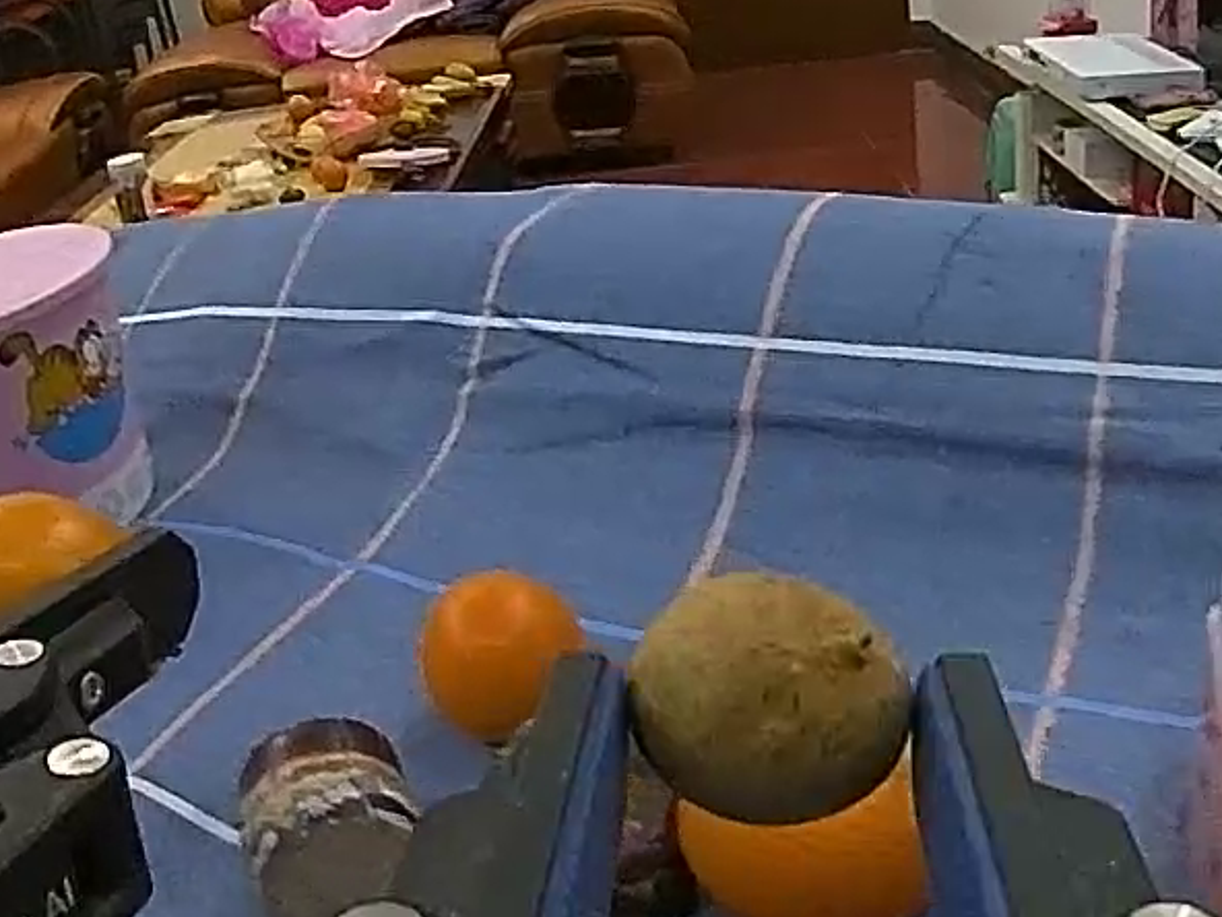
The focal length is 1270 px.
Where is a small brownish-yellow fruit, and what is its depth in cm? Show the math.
Position in the image: (770, 699)
Edges: (632, 699), (909, 699)
Size in the image = 909 - 632 = 277 px
Physical size ≈ 2.6 cm
Depth = focal length · physical size / size in the image = 1270 · 2.6 / 277 = 11.9 cm
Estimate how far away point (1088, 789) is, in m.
0.234
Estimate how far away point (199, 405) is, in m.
0.405
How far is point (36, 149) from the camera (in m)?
2.798
